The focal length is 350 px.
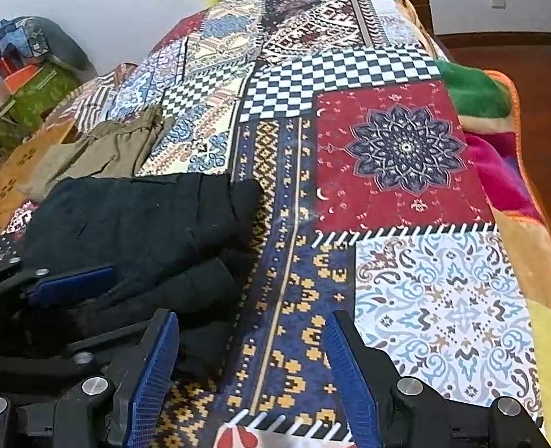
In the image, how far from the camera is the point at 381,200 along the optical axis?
300mm

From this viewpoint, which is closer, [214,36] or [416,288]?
[416,288]

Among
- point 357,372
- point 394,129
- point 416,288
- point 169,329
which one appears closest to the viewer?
point 357,372

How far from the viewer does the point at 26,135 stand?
1425 mm

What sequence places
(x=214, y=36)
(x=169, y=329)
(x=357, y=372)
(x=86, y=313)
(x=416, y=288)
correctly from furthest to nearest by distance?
1. (x=214, y=36)
2. (x=416, y=288)
3. (x=86, y=313)
4. (x=169, y=329)
5. (x=357, y=372)

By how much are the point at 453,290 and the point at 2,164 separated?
5.046 ft

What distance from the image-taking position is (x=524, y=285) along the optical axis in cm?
22.0

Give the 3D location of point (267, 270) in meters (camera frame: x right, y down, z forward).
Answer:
(-0.006, 0.036, 0.271)

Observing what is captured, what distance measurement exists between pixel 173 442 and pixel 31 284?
0.120m

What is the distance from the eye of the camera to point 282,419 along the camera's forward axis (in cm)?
17.2

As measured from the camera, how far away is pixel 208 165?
0.392 m

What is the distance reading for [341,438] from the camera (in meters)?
0.162

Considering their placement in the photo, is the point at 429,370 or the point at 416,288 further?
the point at 416,288

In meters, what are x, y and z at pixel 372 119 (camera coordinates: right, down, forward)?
(0.107, -0.113, 0.360)

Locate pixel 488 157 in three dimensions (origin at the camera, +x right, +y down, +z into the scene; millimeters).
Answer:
(235, -74, 329)

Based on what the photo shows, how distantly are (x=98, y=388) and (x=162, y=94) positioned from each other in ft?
2.258

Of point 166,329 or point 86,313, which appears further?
point 86,313

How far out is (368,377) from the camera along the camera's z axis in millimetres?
80

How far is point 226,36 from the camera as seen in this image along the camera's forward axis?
674mm

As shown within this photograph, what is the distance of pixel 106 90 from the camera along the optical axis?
1049 millimetres

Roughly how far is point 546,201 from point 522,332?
887 millimetres

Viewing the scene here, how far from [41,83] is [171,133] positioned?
1524mm

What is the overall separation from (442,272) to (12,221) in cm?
70.6
